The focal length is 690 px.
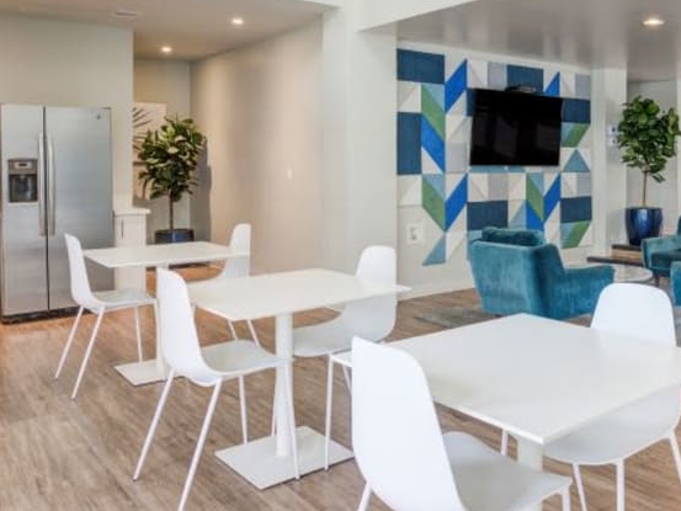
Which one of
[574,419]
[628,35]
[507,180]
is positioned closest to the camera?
[574,419]

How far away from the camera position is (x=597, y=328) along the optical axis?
240 centimetres

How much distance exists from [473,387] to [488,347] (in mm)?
391

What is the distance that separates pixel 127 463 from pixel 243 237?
1877mm

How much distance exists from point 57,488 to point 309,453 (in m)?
1.07

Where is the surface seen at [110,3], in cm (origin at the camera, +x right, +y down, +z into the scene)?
(-199, -219, 590)

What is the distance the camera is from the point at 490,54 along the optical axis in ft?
24.2

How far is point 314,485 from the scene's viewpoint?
2.95 meters

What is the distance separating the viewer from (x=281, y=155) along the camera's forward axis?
7.19 meters

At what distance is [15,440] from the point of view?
346cm

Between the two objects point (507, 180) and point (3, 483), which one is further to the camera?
point (507, 180)

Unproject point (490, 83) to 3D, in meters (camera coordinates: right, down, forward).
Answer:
(1.67, -1.91, 7.48)

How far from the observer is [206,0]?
5753 millimetres

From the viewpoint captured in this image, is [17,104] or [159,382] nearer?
[159,382]

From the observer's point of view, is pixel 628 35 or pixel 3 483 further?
pixel 628 35

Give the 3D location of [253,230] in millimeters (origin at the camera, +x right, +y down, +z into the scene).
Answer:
(-988, -291, 7873)

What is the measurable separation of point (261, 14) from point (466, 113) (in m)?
2.39

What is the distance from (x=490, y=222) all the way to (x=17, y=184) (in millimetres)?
4682

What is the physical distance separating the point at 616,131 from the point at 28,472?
7.70 m

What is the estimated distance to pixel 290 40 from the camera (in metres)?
6.96

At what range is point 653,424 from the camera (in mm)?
2165

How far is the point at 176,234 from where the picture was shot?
797 centimetres

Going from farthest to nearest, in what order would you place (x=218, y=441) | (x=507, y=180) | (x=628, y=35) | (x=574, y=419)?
(x=507, y=180) → (x=628, y=35) → (x=218, y=441) → (x=574, y=419)
